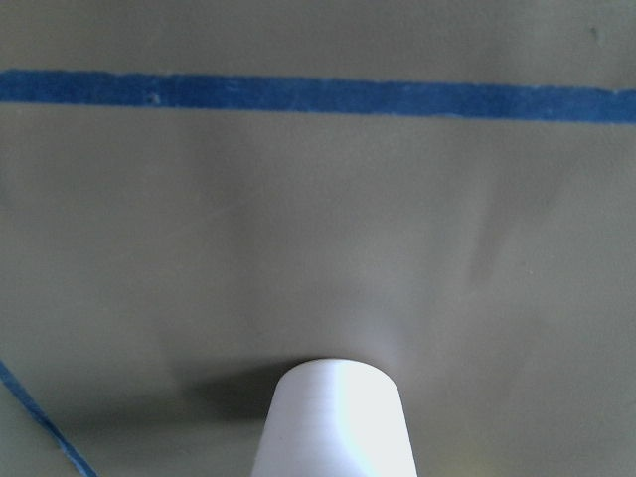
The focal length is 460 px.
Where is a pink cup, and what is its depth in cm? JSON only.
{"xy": [336, 417], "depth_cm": 17.8}
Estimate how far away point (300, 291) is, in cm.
17.4
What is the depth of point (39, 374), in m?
0.227
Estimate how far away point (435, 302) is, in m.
0.174
